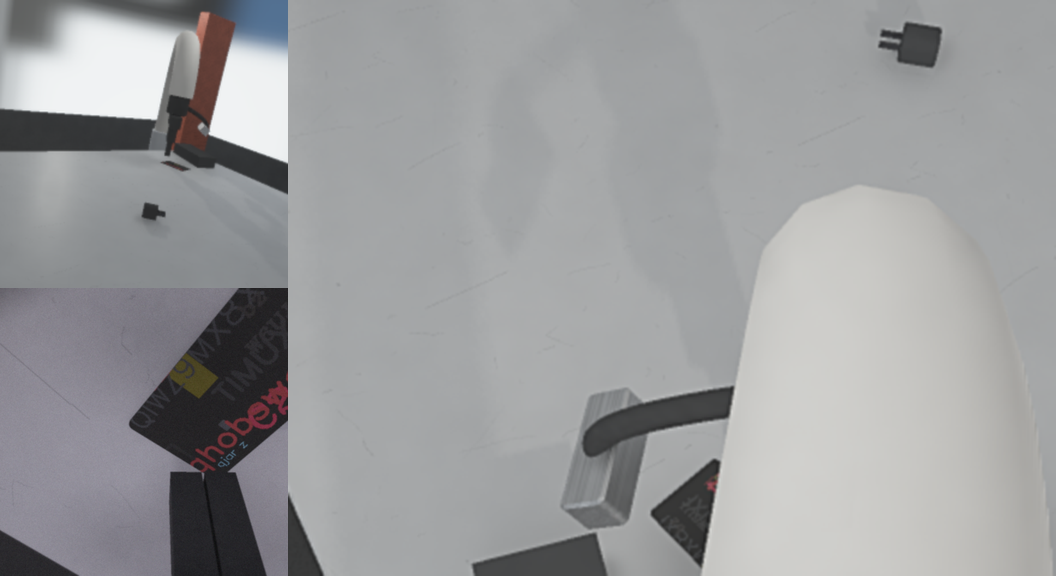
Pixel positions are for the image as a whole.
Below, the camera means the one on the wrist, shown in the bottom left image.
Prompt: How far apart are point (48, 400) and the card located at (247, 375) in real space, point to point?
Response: 8.3 centimetres

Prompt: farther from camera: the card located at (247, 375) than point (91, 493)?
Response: Nope

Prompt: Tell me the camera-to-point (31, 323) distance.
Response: 11.6 centimetres

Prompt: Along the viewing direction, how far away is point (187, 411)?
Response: 13.1 centimetres

